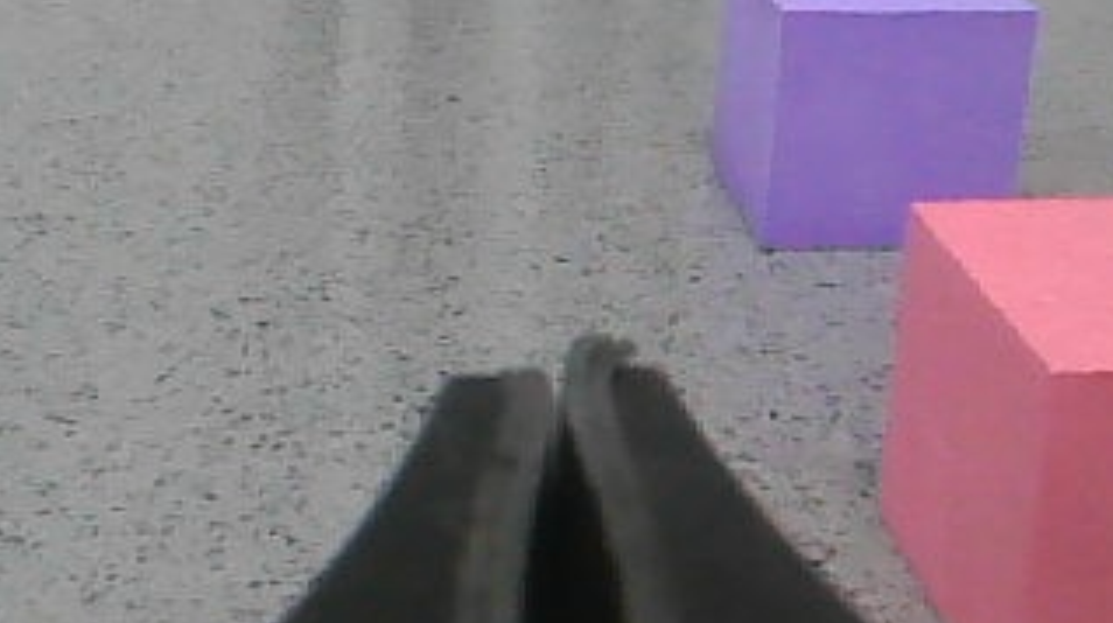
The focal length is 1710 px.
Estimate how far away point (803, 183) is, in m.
0.401
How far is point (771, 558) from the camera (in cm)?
9.0
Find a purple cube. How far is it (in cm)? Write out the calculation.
Pixel: (876, 57)
Opposite edges: (719, 94), (1027, 102)
Size in the image = sqrt((1027 - 719)^2 + (102 - 94)^2) = 308 px
Real size: about 7.7 cm
Distance = focal length * real size / size in the image = 1710 * 7.7 / 308 = 42.8 cm
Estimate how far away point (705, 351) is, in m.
0.357
